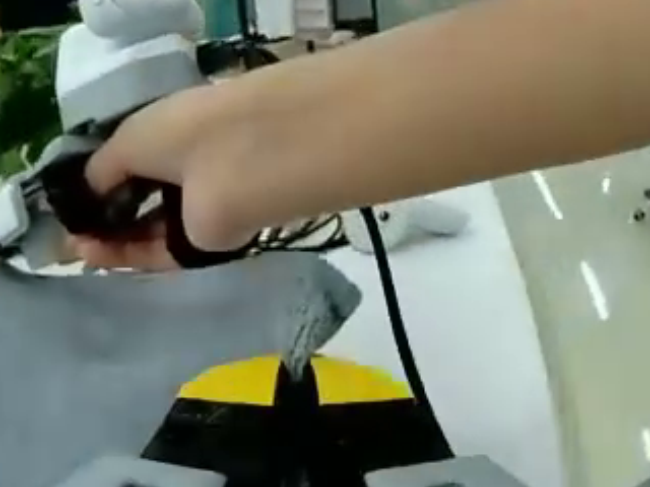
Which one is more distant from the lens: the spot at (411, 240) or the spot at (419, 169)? The spot at (411, 240)
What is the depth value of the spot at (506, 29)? 103 mm
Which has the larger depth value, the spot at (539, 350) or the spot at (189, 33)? The spot at (539, 350)
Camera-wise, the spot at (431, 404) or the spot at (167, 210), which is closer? The spot at (167, 210)
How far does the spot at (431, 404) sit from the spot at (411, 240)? 225 mm
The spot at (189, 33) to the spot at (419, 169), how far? 122 mm
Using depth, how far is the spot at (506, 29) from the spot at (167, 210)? 146 mm
